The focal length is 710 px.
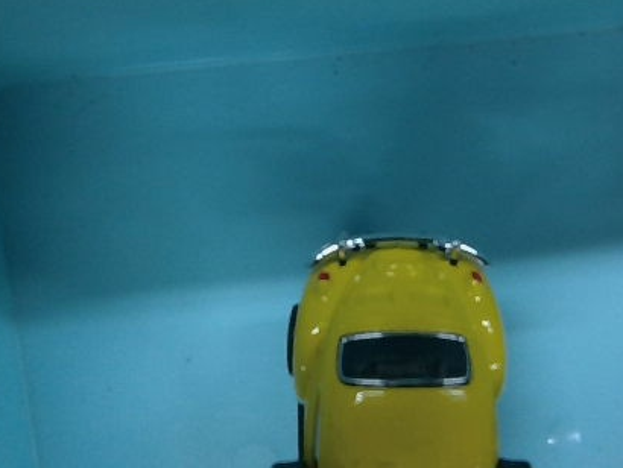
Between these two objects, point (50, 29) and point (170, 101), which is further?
point (170, 101)

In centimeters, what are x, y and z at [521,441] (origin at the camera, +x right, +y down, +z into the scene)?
(6.0, 5.9, 19.8)

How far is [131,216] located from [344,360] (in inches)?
3.19

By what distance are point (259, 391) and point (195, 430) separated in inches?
0.87

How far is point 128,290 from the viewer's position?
19.6cm

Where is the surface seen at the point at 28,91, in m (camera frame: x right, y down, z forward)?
(-0.075, -0.037, 0.191)

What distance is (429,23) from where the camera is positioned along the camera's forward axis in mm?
167

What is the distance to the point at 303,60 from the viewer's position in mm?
185

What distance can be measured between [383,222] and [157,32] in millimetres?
73

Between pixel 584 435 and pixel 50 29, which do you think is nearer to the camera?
pixel 50 29

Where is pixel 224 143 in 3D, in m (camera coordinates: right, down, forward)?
(-0.023, -0.024, 0.188)

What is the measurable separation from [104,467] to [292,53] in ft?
0.421

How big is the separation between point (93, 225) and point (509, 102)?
11.5 centimetres

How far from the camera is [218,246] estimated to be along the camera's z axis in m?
0.192

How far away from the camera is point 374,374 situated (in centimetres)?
13.9

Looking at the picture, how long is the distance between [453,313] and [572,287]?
0.201 ft

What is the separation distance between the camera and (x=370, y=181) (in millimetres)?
186

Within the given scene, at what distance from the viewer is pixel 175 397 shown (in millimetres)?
202

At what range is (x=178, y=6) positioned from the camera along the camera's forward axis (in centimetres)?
14.6

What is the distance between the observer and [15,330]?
199 millimetres

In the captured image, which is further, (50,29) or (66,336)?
(66,336)
